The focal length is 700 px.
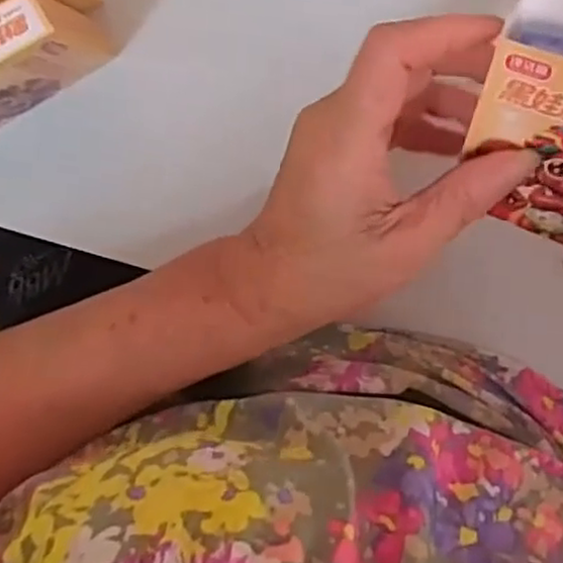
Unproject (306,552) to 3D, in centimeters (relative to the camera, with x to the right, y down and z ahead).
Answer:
(0.9, 7.8, 21.7)

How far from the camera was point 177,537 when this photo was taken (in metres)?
0.216

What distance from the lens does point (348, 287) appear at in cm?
26.2

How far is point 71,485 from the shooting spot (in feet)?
0.830

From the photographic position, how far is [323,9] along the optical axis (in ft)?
1.118

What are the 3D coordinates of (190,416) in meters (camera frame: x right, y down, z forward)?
(-0.034, 0.053, 0.298)

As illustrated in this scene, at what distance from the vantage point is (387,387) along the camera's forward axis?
301 millimetres

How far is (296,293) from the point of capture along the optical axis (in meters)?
0.261

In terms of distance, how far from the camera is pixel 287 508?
0.229 meters

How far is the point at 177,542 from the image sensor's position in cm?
21.3

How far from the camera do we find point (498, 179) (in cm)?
24.6

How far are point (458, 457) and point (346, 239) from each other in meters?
0.099

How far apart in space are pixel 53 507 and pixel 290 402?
0.280 ft

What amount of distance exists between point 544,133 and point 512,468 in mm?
130

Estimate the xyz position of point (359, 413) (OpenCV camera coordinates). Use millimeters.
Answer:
(32, 51, 282)
